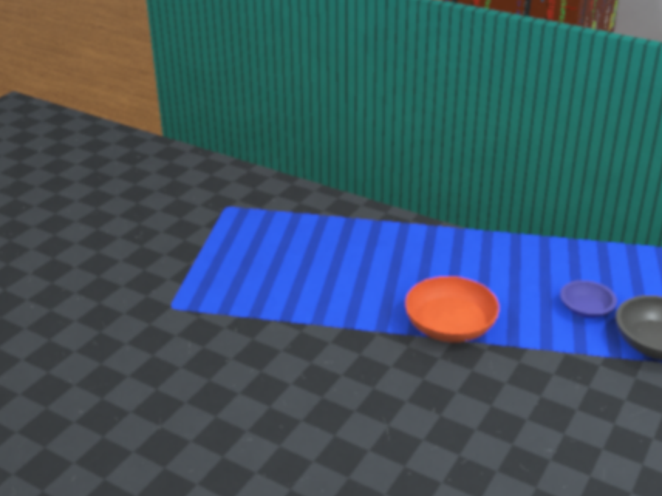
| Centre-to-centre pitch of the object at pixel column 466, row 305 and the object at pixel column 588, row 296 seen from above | 6.0 in |
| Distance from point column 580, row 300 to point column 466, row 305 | 5.0 in |
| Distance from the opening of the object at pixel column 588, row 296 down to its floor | 0.5 in |
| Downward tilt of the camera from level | 34° |
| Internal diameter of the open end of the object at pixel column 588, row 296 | 2.0 in |
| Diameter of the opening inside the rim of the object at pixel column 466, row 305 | 3.7 in |
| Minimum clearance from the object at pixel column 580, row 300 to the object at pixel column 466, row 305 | 2.9 in |
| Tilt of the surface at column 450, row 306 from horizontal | 0° |
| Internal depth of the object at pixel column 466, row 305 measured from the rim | 0.8 in |
